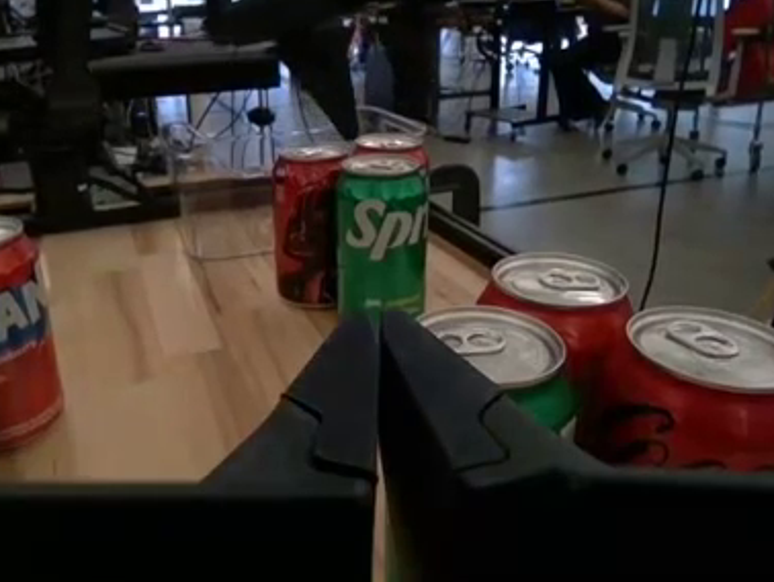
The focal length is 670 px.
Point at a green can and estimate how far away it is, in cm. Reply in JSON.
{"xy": [381, 183], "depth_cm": 44.7}
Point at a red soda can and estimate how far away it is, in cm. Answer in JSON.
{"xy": [564, 289], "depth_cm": 27.3}
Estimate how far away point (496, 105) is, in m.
4.875
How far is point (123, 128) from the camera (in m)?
1.095
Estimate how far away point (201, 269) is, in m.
0.619
